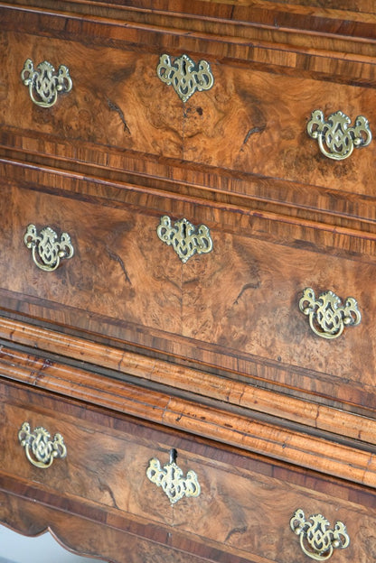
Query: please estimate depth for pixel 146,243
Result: 237 centimetres.
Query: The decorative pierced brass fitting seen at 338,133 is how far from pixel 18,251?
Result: 69 centimetres.
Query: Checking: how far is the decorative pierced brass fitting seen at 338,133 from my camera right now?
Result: 211 centimetres.
